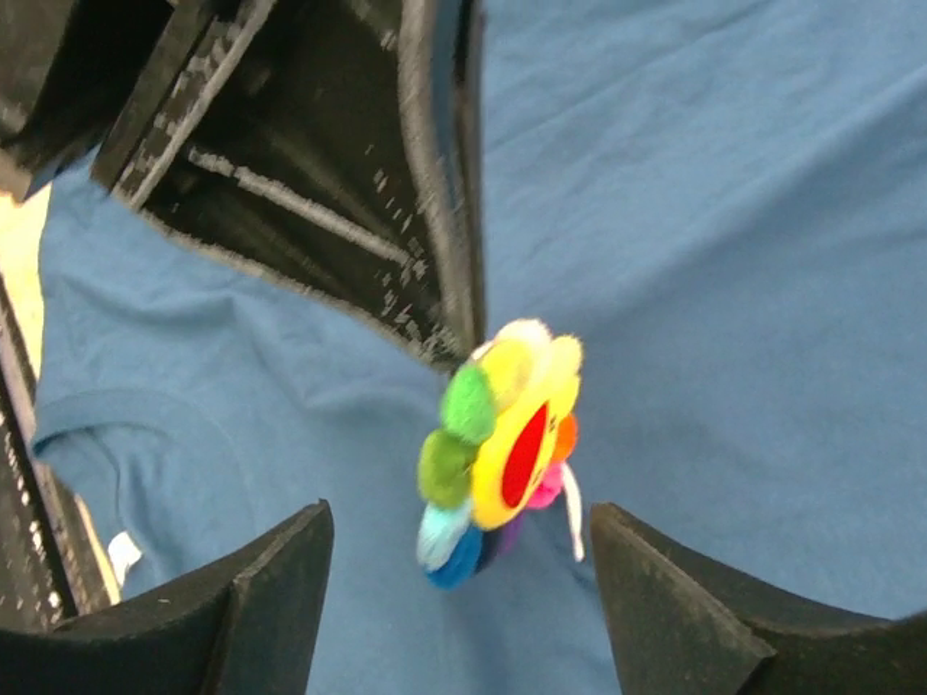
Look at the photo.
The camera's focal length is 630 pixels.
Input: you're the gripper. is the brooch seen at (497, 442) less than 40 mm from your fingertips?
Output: Yep
